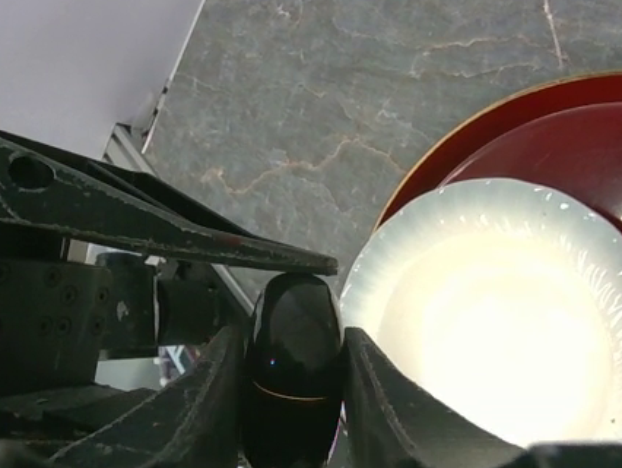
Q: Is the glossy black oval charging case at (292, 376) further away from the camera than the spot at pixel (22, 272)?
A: no
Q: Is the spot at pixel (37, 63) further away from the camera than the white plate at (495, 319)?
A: yes
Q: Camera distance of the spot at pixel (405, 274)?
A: 14.7in
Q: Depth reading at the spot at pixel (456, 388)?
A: 14.2in
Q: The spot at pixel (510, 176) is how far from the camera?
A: 14.2in
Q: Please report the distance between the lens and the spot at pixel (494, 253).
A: 13.5in
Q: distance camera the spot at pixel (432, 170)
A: 15.1in
